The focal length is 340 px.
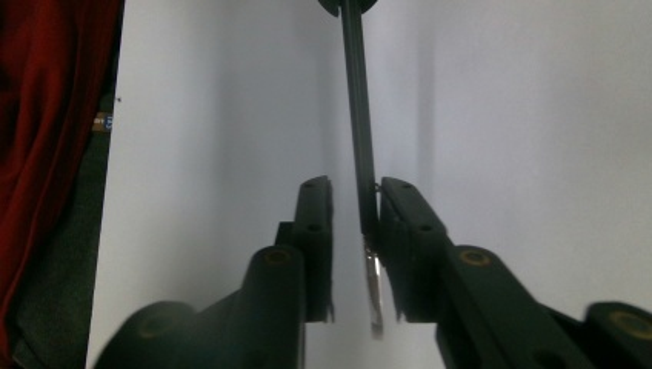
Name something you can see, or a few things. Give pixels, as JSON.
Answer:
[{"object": "pen", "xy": [355, 100]}]

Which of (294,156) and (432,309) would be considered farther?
(294,156)

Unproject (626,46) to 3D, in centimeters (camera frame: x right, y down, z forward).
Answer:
(12.5, -5.7, 13.8)

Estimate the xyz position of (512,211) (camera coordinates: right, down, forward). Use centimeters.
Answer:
(8.0, 1.2, 14.2)

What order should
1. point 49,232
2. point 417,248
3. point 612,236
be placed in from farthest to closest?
1. point 49,232
2. point 612,236
3. point 417,248

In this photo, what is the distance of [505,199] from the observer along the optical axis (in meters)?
0.14

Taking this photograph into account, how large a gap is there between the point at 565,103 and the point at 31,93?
274 millimetres

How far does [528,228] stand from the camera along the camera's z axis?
0.463 feet

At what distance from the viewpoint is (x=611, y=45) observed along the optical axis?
0.454 feet

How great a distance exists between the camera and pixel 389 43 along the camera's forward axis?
146mm

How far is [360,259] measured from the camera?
0.483 ft

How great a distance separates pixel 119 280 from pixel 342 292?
104 millimetres

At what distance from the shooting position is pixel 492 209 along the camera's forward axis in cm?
14.2

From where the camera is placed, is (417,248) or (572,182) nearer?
(417,248)

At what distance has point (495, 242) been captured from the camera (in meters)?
0.14

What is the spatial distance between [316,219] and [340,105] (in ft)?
0.26

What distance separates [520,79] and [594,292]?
3.74 inches

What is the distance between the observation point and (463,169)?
143 mm
